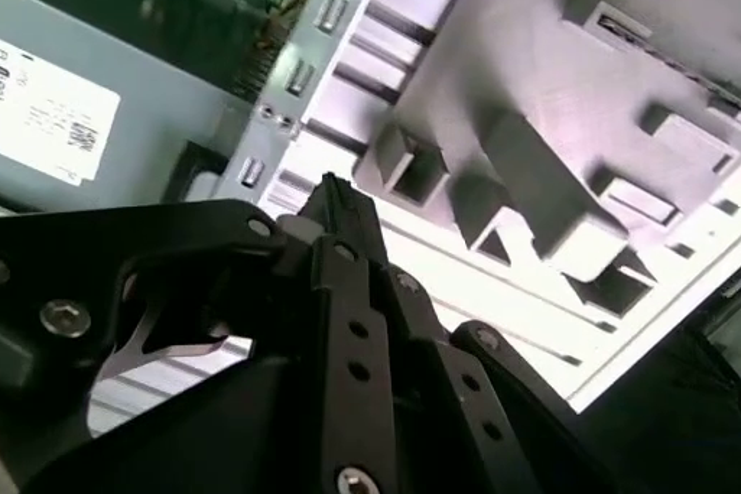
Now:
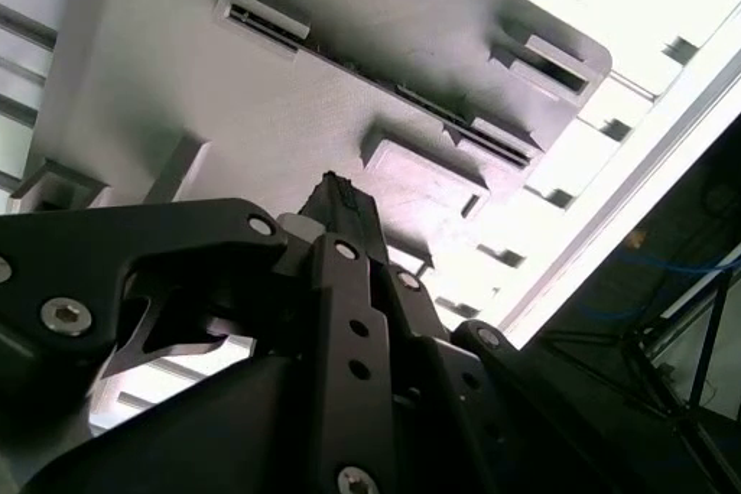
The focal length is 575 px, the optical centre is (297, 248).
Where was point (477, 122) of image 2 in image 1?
out of view
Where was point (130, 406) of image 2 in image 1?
hidden
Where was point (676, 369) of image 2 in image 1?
[729, 347]
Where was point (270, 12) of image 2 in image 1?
[629, 19]
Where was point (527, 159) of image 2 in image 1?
out of view
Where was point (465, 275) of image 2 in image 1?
[692, 221]
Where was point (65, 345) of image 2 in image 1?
on the gripper
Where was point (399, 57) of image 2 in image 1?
[688, 52]
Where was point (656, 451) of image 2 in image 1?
[701, 428]
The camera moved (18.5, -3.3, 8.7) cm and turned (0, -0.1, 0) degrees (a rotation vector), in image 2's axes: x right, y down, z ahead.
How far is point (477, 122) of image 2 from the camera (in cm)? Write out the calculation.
Match in image 1: out of view, so can't triangulate
Estimated depth: about 23.1 cm
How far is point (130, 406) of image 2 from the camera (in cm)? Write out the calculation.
Match in image 1: hidden, so can't triangulate
Estimated depth: about 37.2 cm
